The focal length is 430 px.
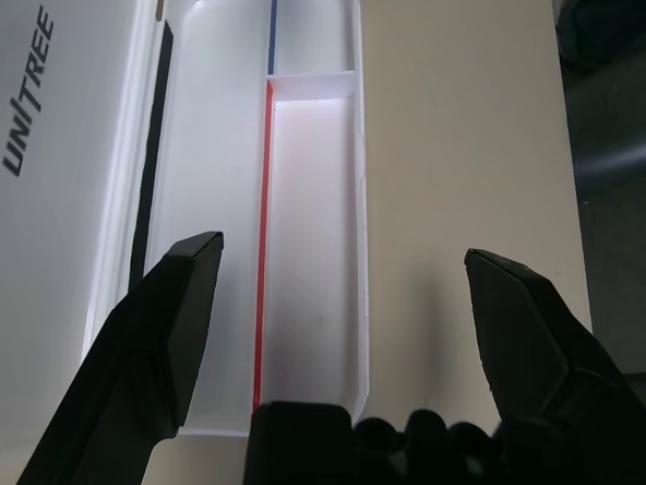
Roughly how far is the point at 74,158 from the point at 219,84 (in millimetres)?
70

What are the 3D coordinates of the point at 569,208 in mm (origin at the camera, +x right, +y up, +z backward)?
(92, 13, -161)

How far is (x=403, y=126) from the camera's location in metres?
0.180

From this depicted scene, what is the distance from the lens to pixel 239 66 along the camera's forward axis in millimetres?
192

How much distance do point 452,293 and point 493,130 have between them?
0.069m

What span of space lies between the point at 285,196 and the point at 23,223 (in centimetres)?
8.9

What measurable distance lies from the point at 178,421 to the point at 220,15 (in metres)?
0.182

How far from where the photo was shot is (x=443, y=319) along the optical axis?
15.5cm

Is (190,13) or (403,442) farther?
(190,13)

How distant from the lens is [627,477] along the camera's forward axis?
0.065 metres

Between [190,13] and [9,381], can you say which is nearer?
[9,381]

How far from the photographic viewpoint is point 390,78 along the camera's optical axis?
188 mm

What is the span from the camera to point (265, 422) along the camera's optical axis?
0.199 feet

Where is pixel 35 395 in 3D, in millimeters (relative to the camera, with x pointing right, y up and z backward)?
(-81, -43, -119)

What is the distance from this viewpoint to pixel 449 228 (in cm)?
16.5

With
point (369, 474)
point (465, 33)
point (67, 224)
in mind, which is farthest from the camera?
point (465, 33)

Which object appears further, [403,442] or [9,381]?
[9,381]

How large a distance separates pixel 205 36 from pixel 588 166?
0.311m

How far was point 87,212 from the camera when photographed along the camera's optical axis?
155mm

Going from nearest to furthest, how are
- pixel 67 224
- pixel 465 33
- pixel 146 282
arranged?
pixel 146 282 → pixel 67 224 → pixel 465 33

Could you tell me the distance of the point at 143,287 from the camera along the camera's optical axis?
0.090 m

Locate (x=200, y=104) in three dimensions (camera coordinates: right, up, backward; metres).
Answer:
(-0.054, 0.060, -0.187)

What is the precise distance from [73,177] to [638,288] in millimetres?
981
